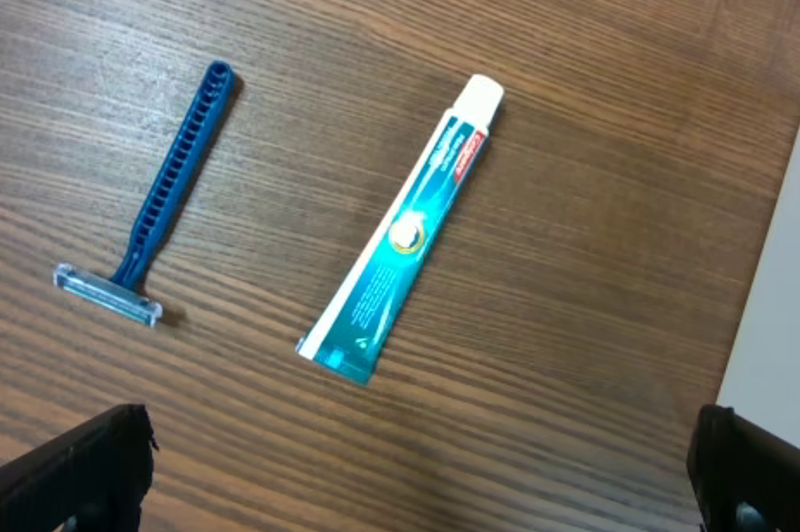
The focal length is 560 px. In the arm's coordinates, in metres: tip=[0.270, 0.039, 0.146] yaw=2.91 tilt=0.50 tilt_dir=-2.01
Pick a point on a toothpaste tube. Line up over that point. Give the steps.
Toothpaste tube: at (341, 344)
Spot straight below the gripper: (383, 322)
Gap right in the image ≈ -0.018 m
Gap up in the image ≈ -0.009 m
Image right, in the arm's axes = (cos(yaw), sin(yaw)) = (cos(2.91), sin(2.91)) = (-0.973, 0.230)
Image up, in the arm's axes = (-sin(yaw), cos(yaw)) = (-0.230, -0.973)
Move = gap right × image right + gap up × image up = -0.018 × (-0.973, 0.230) + (-0.009) × (-0.230, -0.973) = (0.020, 0.005) m
Goal = tip + move = (0.270, 0.039) + (0.020, 0.005) = (0.290, 0.044) m
Length of the move = √(0.020² + 0.005²) = 0.021 m
Already lined up (within 0.02 m)? 0.021 ≥ 0.02, so no
